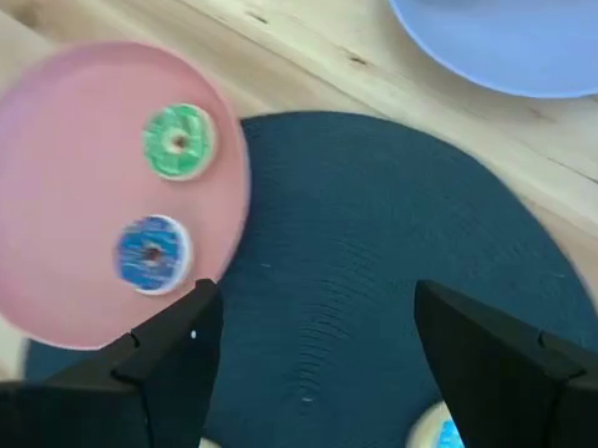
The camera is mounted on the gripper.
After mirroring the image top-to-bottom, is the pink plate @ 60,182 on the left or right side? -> left
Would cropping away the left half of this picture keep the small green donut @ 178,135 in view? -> no
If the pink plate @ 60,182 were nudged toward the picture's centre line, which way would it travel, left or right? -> right
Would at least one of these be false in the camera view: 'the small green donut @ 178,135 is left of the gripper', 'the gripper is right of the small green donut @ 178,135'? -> no
